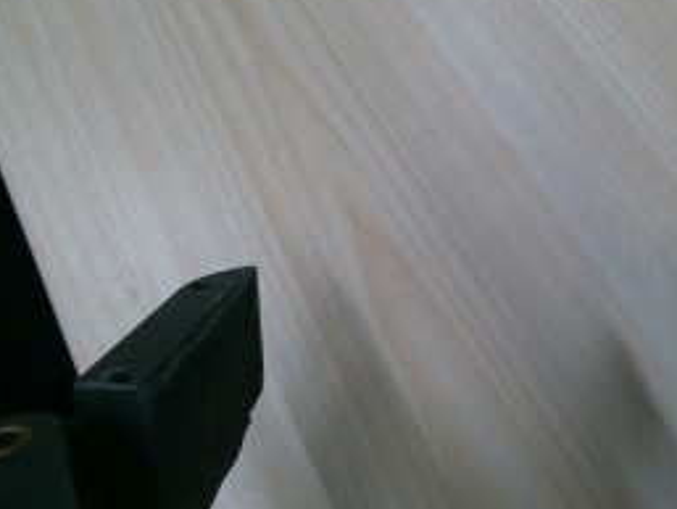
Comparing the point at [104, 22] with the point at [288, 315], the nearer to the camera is the point at [288, 315].
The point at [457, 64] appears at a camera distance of 0.139 m.
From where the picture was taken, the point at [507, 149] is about 0.132 m away.
